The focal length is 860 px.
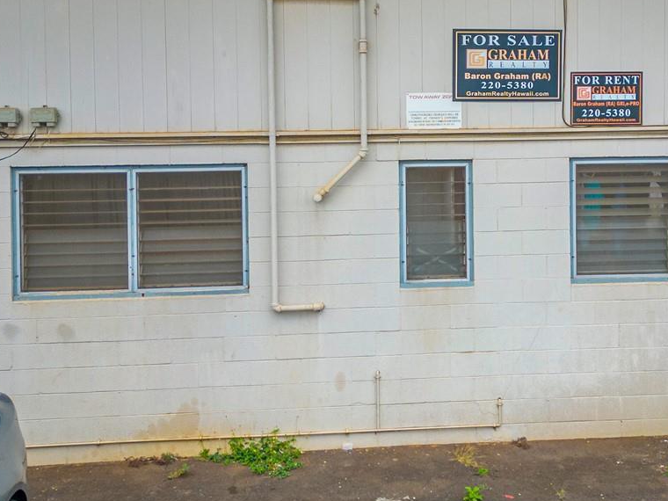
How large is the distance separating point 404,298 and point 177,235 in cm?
202

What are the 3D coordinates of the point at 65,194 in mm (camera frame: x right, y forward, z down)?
(-2230, 7703, -490)

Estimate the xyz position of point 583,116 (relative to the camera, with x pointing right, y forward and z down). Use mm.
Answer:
(2190, 7308, -1180)

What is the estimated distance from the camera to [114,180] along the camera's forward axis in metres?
7.66

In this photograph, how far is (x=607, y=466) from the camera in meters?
6.97

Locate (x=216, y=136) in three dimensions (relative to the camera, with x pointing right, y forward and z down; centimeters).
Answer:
(-97, 746, -97)

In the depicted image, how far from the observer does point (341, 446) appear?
7.73 meters

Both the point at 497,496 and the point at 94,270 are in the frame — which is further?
the point at 94,270

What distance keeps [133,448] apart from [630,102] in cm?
525

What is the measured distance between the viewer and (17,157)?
25.0ft

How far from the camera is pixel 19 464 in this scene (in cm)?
556

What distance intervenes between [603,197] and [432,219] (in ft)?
5.08

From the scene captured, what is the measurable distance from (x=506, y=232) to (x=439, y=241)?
0.60 meters

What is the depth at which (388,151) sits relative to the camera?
7446 mm

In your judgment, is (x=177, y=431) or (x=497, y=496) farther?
(x=177, y=431)

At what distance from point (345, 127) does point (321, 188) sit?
0.56 meters

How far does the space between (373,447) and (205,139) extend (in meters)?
3.04

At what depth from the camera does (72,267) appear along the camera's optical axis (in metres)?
7.76

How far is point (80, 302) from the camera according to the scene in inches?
303

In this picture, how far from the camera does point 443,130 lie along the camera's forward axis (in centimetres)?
739
